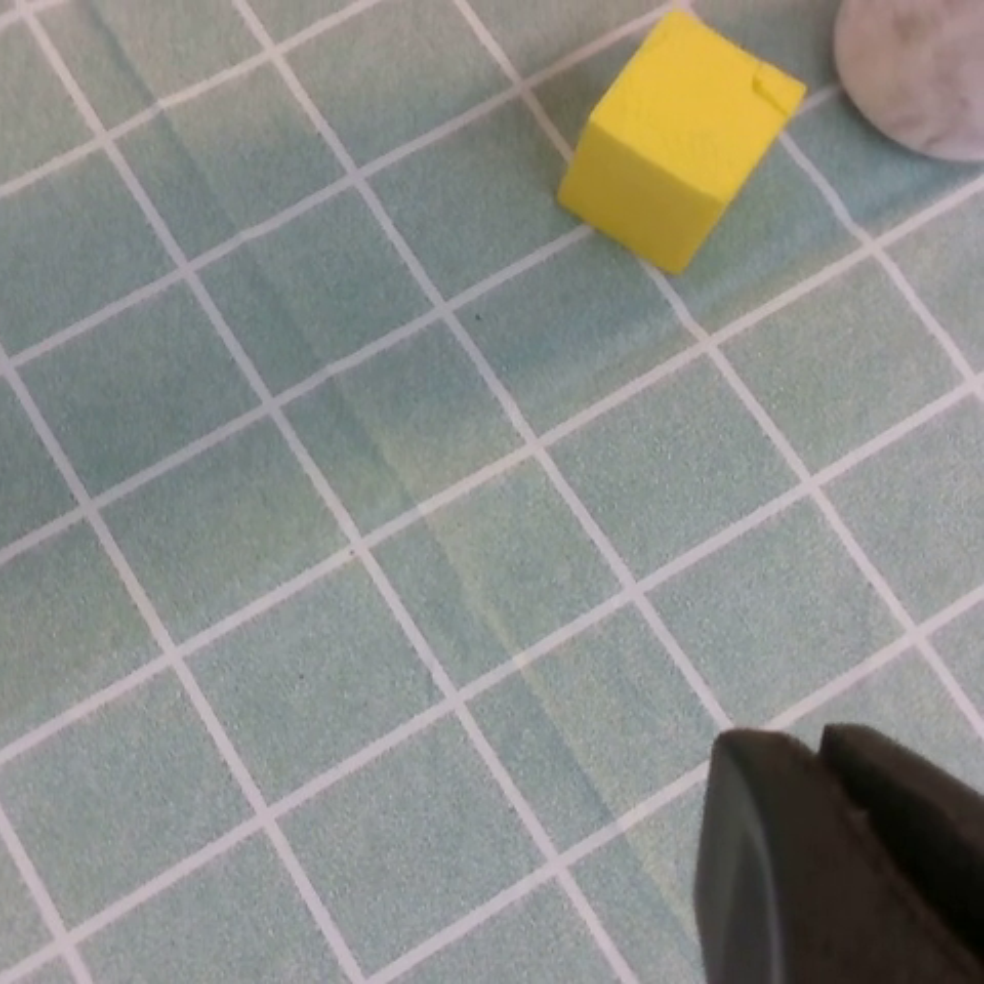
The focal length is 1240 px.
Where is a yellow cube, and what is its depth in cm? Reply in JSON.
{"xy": [693, 111], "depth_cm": 27.0}
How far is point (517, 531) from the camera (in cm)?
28.2
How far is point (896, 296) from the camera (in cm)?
29.9
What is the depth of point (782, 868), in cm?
9.0
